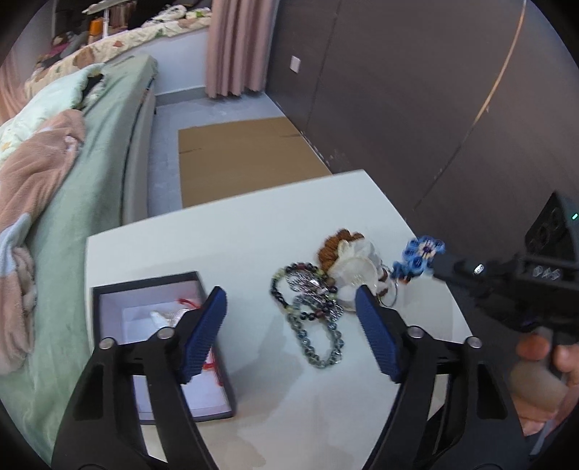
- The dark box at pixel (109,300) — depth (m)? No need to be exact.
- 0.15 meters
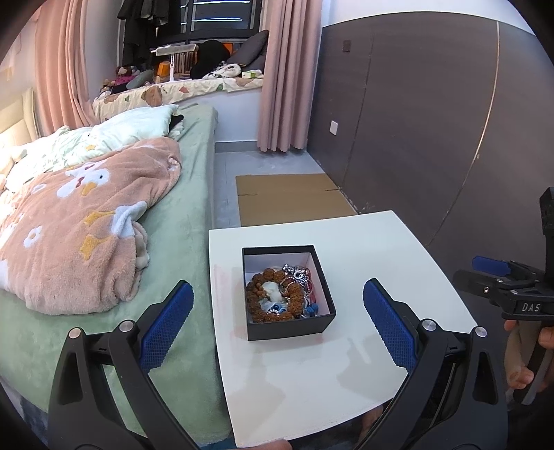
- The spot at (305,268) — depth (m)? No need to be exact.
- 0.33 meters
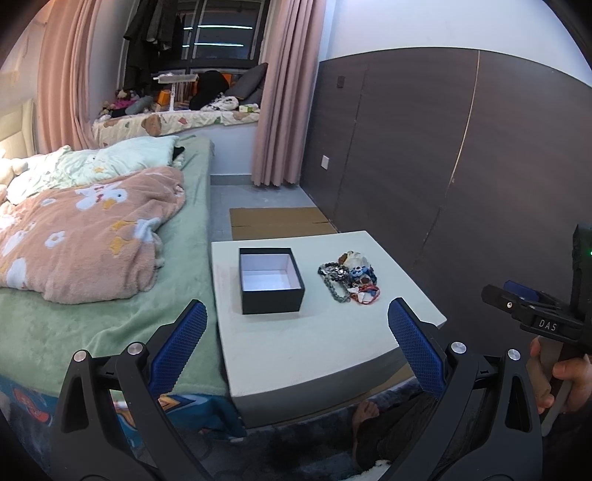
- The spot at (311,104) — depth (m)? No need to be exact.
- 1.74 meters
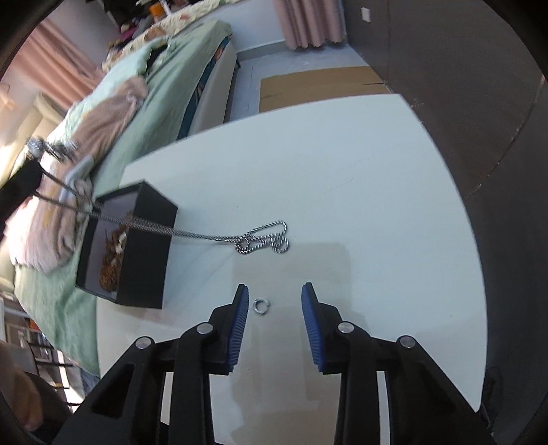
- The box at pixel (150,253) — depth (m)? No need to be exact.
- 0.18 meters
